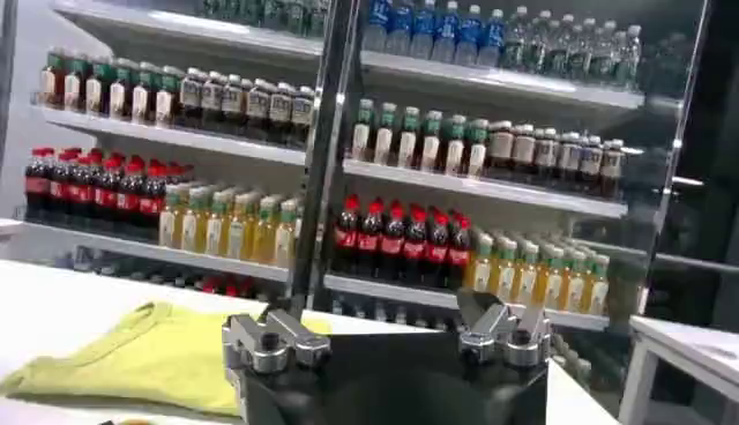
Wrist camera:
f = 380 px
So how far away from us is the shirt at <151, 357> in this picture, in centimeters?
Roughly 41.8 centimeters.
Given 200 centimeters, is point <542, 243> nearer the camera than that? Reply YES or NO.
YES.
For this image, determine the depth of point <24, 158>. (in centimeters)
Roughly 141.1 centimeters.
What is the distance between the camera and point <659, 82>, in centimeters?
Roughly 113.8 centimeters.
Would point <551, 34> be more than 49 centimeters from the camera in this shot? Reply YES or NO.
YES.
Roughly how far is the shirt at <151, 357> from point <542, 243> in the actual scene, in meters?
Roughly 1.138 meters.
